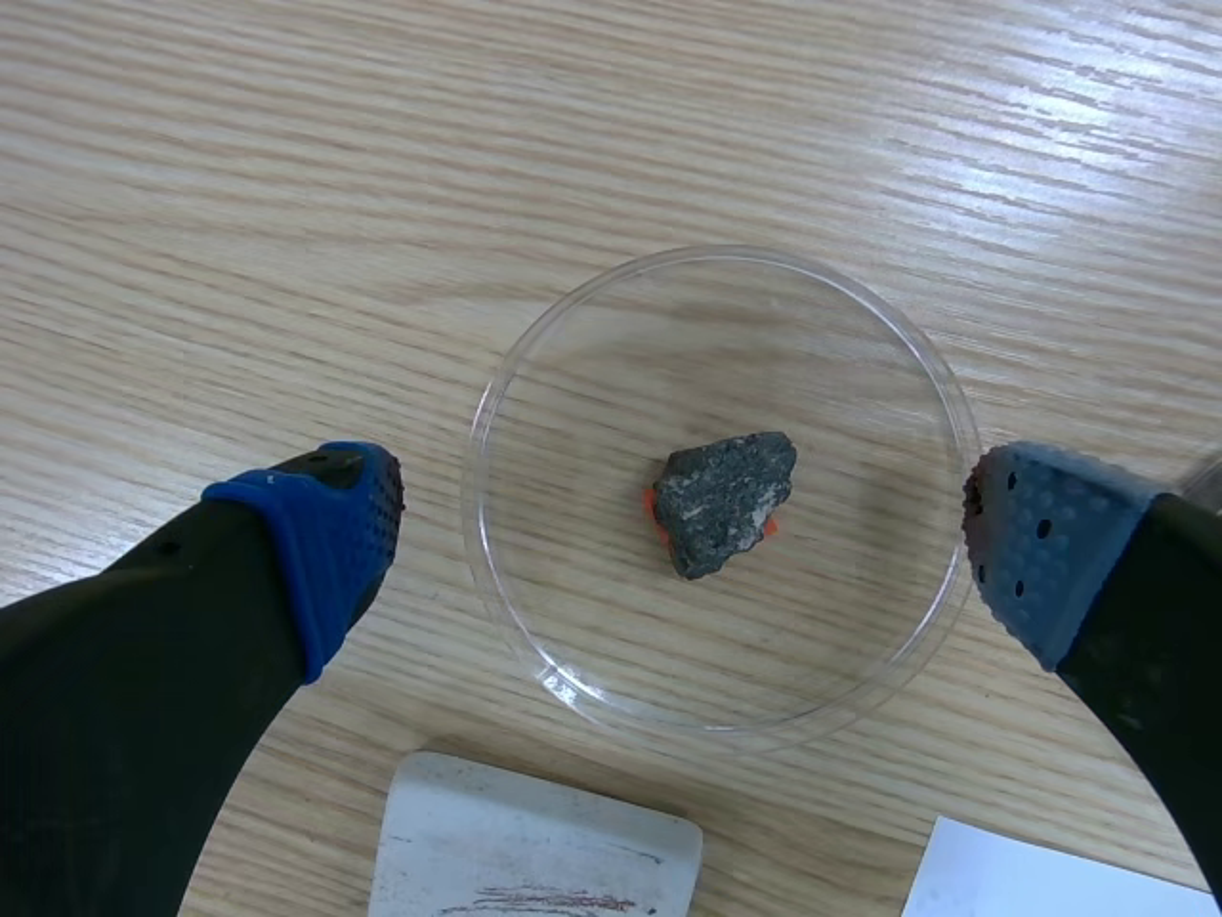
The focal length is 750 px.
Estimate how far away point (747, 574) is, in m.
0.146
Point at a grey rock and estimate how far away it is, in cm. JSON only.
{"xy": [726, 503], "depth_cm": 13.1}
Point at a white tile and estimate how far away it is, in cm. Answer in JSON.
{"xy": [535, 854], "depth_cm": 14.6}
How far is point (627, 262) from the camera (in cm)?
14.2
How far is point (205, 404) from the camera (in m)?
0.157
